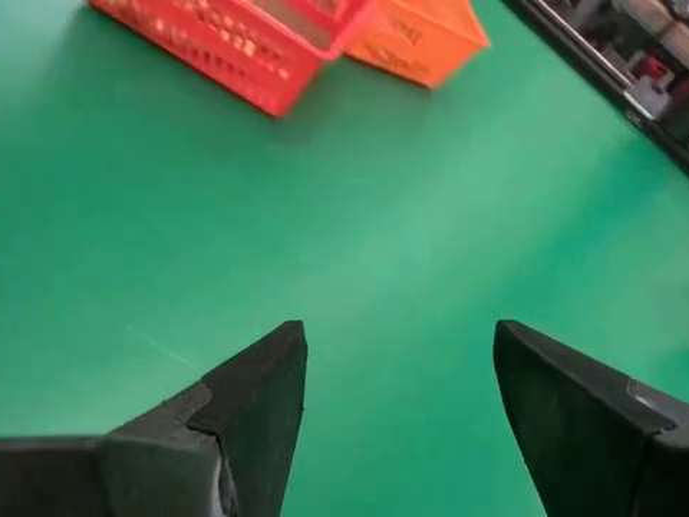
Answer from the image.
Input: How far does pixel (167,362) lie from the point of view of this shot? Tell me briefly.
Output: 16.5 centimeters from the camera.
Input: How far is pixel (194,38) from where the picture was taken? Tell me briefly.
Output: 24.5 centimeters, roughly.
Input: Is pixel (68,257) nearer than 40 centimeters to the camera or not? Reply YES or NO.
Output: YES
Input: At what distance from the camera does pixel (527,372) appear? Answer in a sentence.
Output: I'd say 8.7 centimeters.
